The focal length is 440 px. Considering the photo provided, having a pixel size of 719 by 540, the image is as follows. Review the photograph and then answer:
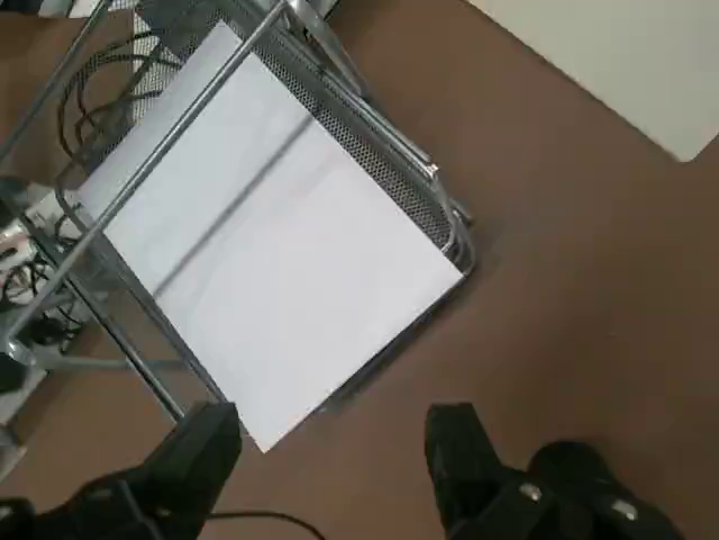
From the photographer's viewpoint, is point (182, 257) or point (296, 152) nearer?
point (296, 152)

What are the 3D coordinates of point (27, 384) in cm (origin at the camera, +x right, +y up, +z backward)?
(-48.8, -16.0, -62.7)

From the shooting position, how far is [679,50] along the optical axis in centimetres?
42.4

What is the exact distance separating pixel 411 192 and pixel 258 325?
0.161 m

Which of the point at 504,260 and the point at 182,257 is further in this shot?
the point at 504,260

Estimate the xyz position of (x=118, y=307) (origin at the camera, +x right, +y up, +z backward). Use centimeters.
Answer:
(-21.5, -2.9, -38.0)

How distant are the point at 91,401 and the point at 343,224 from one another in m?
0.490

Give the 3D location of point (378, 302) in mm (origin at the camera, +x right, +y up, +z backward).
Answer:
(11, -21, -331)

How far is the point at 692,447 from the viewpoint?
1.383 feet

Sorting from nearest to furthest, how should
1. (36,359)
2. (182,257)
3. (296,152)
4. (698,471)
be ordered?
(36,359), (296,152), (182,257), (698,471)

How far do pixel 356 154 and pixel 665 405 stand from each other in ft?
1.275

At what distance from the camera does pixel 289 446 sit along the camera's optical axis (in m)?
0.523

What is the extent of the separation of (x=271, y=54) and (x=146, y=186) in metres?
0.159

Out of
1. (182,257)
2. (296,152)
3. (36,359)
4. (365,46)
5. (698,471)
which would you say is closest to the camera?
(36,359)

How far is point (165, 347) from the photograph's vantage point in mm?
393

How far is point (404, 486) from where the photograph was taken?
1.602 feet

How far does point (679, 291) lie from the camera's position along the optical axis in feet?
1.393

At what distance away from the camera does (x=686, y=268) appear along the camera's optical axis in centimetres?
42.3

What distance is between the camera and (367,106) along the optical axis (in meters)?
0.302

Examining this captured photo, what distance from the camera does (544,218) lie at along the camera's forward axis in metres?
0.454

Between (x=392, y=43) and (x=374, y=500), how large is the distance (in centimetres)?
52.4

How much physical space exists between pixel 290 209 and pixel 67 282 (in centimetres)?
20.1
